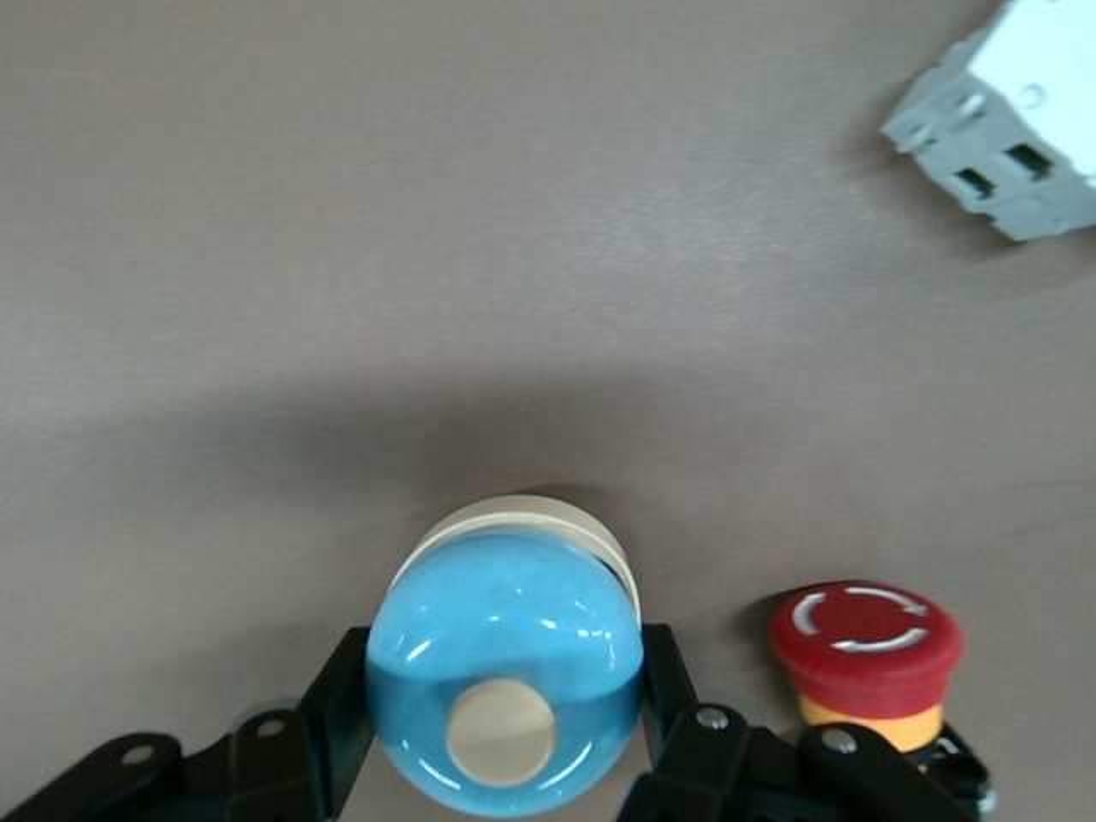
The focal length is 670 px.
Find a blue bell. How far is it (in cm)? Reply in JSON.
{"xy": [502, 684], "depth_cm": 11.6}
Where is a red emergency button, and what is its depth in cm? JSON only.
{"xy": [863, 660], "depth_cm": 13.6}
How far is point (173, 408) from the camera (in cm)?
16.2
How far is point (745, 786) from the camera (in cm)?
10.2
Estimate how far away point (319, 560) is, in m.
0.17
